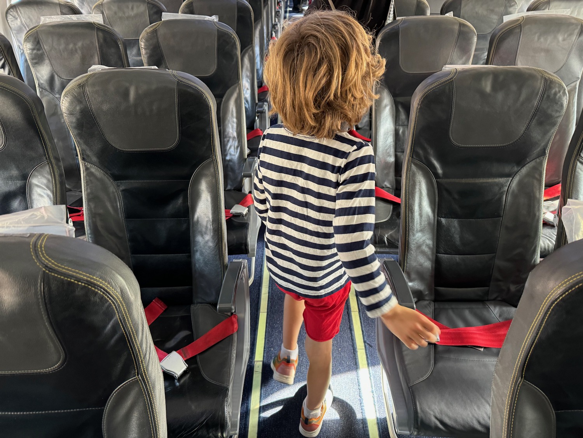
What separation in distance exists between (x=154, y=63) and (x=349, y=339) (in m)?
1.52

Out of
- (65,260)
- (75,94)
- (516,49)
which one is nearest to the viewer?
(65,260)

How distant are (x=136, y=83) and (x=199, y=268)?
591 mm

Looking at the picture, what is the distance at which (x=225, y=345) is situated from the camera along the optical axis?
1159mm

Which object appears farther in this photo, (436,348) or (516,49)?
(516,49)

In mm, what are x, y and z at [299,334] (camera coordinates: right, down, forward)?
(36, 521, 1791)

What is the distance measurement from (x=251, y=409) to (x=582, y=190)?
1323 millimetres

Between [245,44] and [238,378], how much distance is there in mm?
2018

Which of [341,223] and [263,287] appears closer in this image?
[341,223]

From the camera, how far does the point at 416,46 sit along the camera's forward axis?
178 cm

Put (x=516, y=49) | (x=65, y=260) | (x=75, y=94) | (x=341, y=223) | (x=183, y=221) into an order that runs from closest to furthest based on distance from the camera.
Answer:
1. (x=65, y=260)
2. (x=341, y=223)
3. (x=75, y=94)
4. (x=183, y=221)
5. (x=516, y=49)

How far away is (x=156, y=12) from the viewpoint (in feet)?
8.06

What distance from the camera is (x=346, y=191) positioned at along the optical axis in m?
0.88

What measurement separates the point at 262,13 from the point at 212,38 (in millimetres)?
1809

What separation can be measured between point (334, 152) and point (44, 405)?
0.71 metres

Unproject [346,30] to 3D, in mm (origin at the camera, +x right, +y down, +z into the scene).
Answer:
(113, -389, 818)

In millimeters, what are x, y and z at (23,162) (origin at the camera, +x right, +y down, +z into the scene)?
(-810, -169, 1195)

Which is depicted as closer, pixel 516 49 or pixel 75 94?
pixel 75 94

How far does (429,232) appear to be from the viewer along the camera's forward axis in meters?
1.28

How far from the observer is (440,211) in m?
1.28

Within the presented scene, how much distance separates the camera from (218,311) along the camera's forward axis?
1.08 metres

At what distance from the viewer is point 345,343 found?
1723 millimetres

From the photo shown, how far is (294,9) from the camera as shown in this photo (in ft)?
28.4
